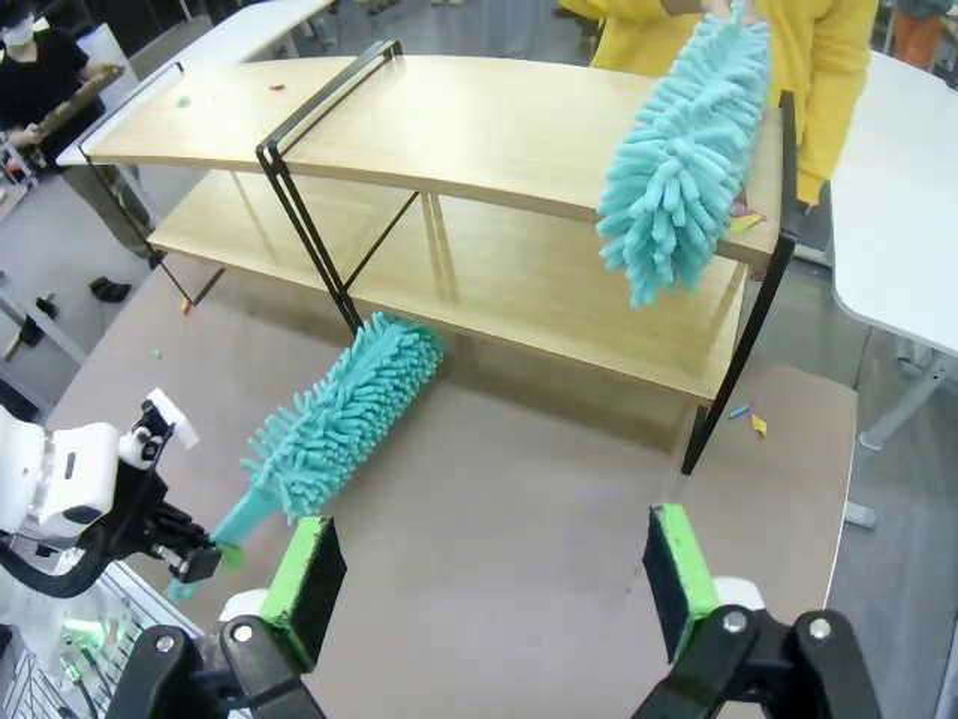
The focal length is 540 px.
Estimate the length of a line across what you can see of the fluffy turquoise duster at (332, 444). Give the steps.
Real size ≈ 8.6 cm
Edge pixels: (293, 411), (356, 465)
Apparent size = √((356 - 293)² + (465 - 411)²) = 83 px
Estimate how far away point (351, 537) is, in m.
0.57
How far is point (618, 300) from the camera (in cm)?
51.8
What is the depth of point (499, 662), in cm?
47.9
